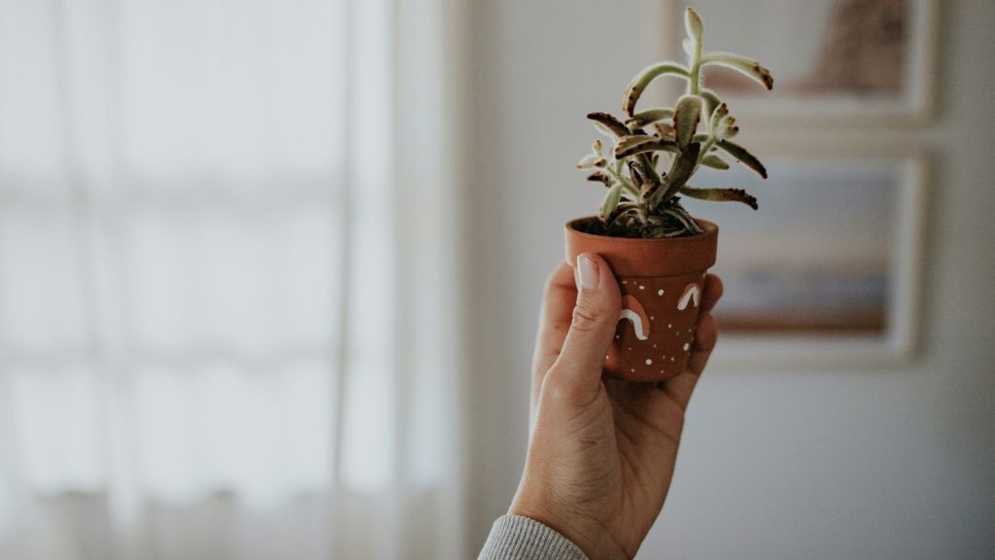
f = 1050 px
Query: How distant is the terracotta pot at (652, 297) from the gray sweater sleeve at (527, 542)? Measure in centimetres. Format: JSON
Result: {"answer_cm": 12.2}
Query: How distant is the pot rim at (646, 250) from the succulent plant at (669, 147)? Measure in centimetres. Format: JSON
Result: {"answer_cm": 4.6}
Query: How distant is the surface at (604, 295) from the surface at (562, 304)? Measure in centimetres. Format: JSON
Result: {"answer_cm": 8.5}
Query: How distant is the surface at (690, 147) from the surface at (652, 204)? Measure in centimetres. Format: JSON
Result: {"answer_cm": 3.7}
